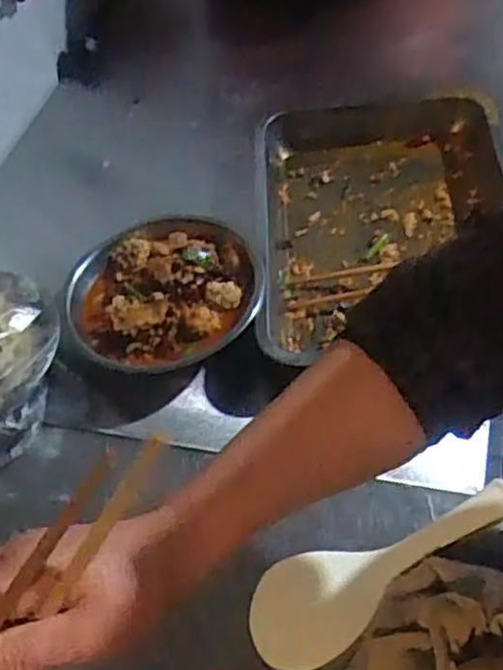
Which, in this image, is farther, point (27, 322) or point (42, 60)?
point (42, 60)

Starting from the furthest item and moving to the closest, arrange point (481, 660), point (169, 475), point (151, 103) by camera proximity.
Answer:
point (151, 103)
point (169, 475)
point (481, 660)

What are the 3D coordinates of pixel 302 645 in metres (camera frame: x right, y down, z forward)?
(0.038, 0.232, 0.524)

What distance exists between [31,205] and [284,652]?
84.1 centimetres

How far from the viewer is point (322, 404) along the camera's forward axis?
1.334 feet

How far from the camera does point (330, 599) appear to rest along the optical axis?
542 mm

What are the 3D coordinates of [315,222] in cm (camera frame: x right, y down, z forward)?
(7.7, -13.3, 85.3)

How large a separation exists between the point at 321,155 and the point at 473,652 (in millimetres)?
630

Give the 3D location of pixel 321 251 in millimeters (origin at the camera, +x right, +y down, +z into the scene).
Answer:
(80, -94, 811)

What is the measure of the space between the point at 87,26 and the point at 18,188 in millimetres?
497

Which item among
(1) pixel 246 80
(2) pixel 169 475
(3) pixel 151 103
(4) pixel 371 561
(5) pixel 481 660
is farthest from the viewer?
(1) pixel 246 80

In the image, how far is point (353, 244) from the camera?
81.6 centimetres

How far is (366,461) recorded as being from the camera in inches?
16.42

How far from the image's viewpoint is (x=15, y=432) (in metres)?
0.673

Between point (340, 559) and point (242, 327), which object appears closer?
point (340, 559)

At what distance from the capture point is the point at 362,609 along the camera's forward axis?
53.6 centimetres

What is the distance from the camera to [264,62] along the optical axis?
1176 mm

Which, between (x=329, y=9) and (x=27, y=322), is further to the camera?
(x=329, y=9)

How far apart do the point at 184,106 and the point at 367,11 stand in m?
0.431

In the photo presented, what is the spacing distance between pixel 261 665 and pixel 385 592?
0.361 feet

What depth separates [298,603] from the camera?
542 millimetres

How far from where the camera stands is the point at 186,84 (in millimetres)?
1067

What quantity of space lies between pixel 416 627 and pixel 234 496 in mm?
216
